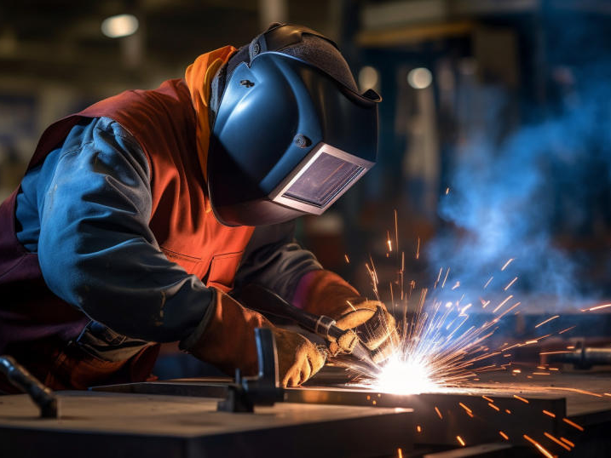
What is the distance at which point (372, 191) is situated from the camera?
7.67 m

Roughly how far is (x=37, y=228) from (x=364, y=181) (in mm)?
5262

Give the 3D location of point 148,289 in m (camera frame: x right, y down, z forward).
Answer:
(-0.26, 0.10, 1.58)

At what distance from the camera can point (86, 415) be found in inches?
51.0

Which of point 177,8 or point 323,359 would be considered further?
point 177,8

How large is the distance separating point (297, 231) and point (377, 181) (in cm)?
101

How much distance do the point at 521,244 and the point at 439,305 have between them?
2.31 m

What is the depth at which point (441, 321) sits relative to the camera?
2.33 m

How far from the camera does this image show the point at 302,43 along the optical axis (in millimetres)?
1875

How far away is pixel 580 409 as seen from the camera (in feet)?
4.87

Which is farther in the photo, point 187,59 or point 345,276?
point 187,59

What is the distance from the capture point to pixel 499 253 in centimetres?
488

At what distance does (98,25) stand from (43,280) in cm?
1038

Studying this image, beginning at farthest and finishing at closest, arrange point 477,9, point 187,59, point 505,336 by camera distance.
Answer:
point 187,59, point 477,9, point 505,336

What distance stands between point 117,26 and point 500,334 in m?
9.54

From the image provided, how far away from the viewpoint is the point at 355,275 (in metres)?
6.15

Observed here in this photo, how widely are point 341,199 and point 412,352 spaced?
5.57 meters

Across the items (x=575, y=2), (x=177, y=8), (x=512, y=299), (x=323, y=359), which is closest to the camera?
(x=323, y=359)

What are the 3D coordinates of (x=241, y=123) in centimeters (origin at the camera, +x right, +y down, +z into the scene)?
(-12, -20, 184)

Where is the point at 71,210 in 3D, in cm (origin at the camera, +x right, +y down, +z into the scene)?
(-39, -3, 160)

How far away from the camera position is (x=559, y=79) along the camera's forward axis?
516 cm

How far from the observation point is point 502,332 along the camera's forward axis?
2.36 metres
